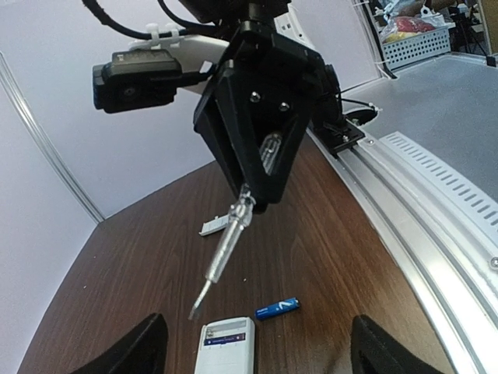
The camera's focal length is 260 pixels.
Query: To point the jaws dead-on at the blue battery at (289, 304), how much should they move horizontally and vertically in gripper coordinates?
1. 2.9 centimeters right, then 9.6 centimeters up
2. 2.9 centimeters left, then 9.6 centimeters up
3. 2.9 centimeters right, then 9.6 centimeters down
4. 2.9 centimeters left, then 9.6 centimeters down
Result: 3
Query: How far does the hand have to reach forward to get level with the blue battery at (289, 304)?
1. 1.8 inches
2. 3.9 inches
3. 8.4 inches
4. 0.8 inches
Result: 2
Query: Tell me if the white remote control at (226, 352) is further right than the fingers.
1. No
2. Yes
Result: 1
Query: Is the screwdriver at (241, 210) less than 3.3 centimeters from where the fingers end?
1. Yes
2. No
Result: 2
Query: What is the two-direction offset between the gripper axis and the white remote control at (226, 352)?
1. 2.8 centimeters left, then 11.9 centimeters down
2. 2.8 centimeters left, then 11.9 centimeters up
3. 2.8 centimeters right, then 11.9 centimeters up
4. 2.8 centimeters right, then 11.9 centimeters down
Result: 1
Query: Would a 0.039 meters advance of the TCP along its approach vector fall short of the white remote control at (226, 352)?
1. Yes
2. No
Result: 1
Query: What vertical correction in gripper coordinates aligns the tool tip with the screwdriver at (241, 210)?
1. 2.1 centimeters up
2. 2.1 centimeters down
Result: 1
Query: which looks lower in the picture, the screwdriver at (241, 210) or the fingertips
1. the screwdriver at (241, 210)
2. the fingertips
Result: 2
